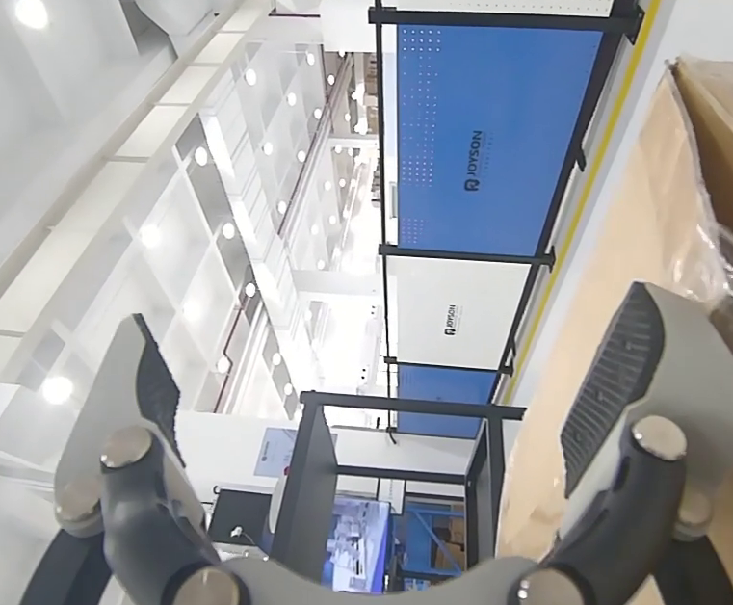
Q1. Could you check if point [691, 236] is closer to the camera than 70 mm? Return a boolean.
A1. false

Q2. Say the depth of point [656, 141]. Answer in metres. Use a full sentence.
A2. The range from the camera to point [656, 141] is 0.151 m.

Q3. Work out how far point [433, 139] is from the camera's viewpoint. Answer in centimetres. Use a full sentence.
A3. The camera is separated from point [433, 139] by 238.4 cm.

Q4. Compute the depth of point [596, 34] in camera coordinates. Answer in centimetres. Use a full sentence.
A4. Measured from the camera, point [596, 34] is 191.7 cm away.

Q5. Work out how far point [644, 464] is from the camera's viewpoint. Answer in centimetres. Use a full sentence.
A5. The estimated depth of point [644, 464] from the camera is 7.4 cm.

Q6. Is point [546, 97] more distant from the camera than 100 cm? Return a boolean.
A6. true

